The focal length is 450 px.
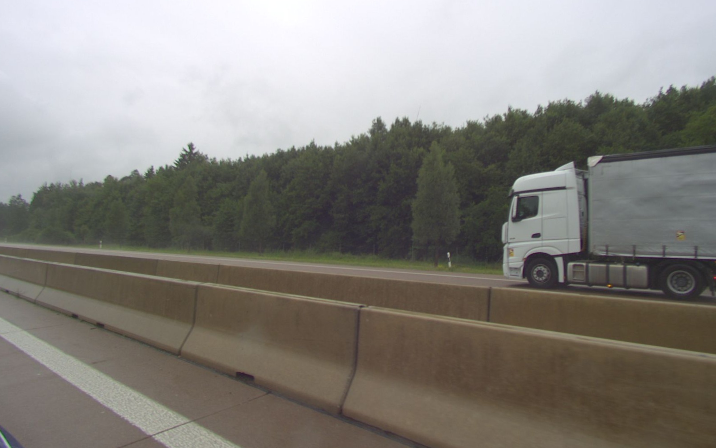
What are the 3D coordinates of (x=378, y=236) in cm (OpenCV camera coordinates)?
(241, 145, 5200)

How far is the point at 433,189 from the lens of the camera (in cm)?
3618

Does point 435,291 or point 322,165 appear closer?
point 435,291

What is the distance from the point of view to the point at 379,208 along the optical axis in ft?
178

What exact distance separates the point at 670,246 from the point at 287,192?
192ft

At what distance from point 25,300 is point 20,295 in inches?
13.9

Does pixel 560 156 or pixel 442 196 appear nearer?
pixel 442 196

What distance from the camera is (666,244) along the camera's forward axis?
39.5 ft

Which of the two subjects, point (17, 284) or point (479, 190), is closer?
point (17, 284)

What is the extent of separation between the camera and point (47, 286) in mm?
9160

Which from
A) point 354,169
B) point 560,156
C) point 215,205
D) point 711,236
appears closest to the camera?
point 711,236

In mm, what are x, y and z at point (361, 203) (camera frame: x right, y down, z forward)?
(434, -2488, 55497)

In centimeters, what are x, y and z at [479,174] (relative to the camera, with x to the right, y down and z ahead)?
(1233, -481, 4511)

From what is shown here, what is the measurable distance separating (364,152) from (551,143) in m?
26.1

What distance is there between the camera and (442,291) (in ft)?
43.5

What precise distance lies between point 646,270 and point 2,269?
17356 millimetres

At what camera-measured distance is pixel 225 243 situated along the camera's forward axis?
7145cm

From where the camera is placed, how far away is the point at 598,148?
42.9 metres

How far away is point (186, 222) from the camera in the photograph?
64.5 metres

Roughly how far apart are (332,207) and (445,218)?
3089 centimetres

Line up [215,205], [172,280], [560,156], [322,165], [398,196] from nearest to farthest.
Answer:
[172,280] < [560,156] < [398,196] < [322,165] < [215,205]

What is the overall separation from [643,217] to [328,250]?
47589mm

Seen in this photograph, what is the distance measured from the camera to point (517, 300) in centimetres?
1143
